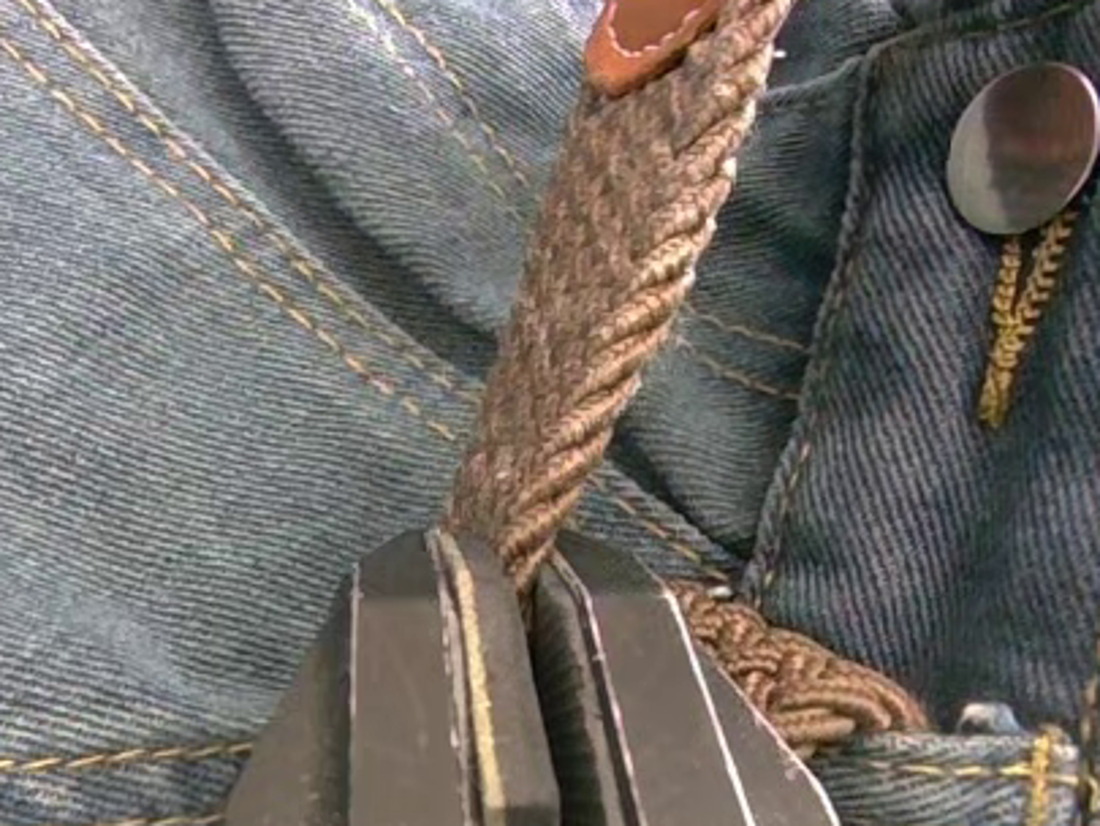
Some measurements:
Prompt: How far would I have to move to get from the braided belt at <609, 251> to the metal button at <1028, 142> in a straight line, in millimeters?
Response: The distance is about 55 mm.

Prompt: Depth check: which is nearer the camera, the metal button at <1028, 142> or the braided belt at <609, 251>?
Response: The braided belt sits closer.

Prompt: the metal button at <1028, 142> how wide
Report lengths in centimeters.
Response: roughly 1.6 cm

